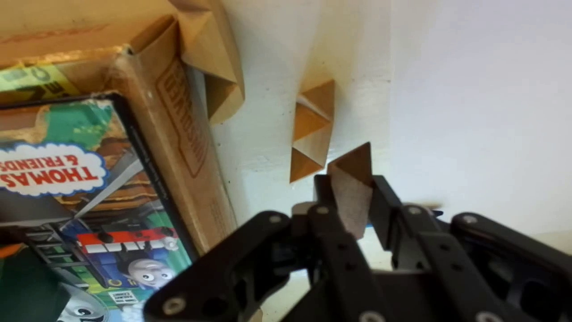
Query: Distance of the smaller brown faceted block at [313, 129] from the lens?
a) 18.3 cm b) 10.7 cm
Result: a)
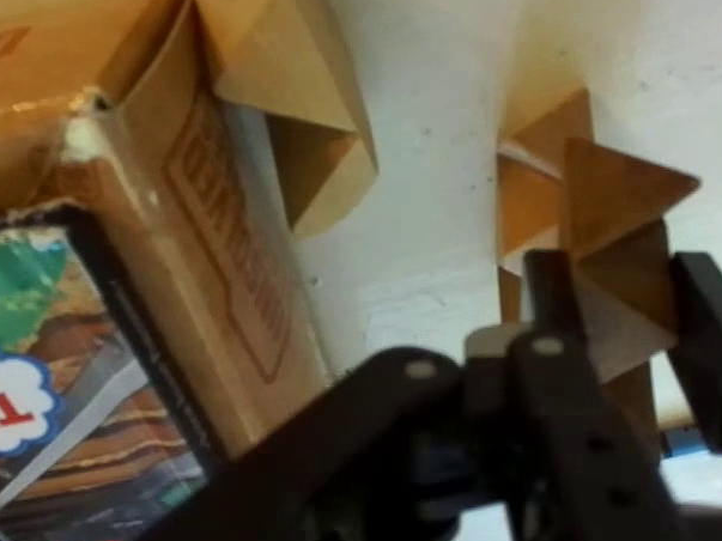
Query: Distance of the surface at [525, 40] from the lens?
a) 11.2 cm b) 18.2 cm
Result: b)
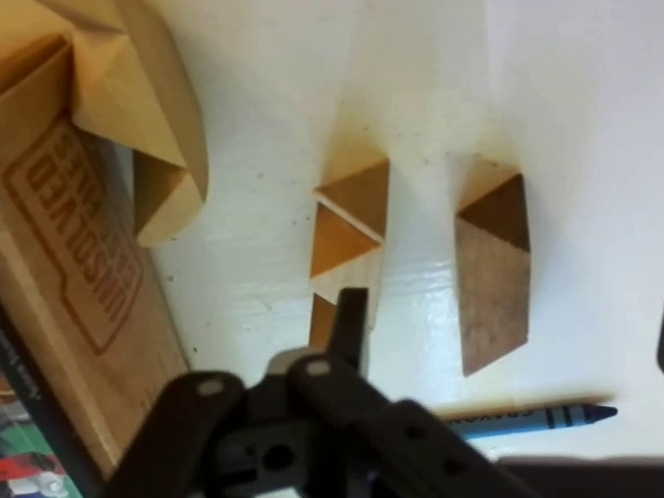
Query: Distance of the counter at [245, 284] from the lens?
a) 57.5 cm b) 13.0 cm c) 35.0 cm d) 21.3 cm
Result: d)
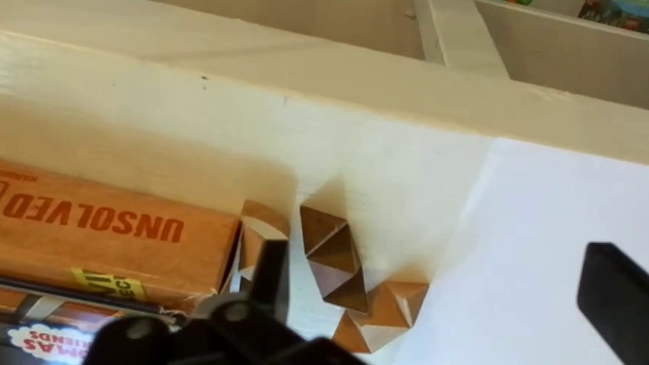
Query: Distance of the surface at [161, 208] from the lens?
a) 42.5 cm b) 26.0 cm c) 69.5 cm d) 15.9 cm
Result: b)
